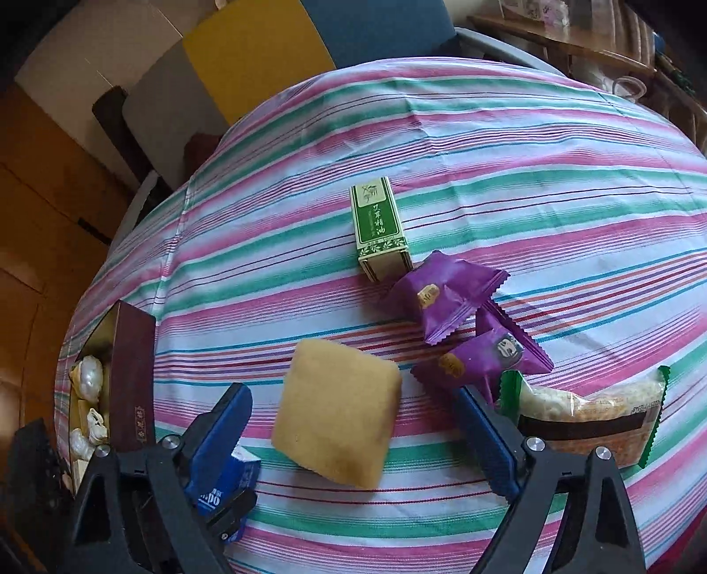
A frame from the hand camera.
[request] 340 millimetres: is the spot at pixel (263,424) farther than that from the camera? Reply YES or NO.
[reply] NO
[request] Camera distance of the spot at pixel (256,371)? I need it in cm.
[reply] 18.8 centimetres or so.
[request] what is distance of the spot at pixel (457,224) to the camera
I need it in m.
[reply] Its depth is about 0.181 metres.
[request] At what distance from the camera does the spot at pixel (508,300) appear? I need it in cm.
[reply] It's roughly 14.8 centimetres from the lens.
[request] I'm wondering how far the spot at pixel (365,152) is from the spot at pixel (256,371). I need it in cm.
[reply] Somewhere around 22.7 centimetres.
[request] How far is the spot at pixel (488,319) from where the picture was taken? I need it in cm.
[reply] 12.3 centimetres from the camera.
